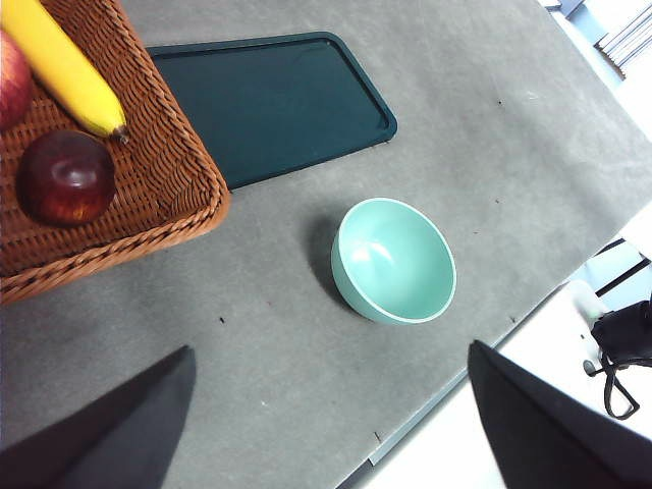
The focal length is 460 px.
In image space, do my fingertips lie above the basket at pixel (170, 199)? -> No.
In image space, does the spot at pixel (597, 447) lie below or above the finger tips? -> Below.
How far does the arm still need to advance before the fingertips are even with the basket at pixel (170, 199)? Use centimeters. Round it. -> Approximately 26 cm.
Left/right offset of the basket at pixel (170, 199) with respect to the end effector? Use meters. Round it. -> 0.13 m to the left.
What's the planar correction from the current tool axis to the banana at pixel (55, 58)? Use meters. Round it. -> 0.21 m to the left and 0.08 m up.
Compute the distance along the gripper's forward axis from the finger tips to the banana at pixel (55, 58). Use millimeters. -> Approximately 270 mm.
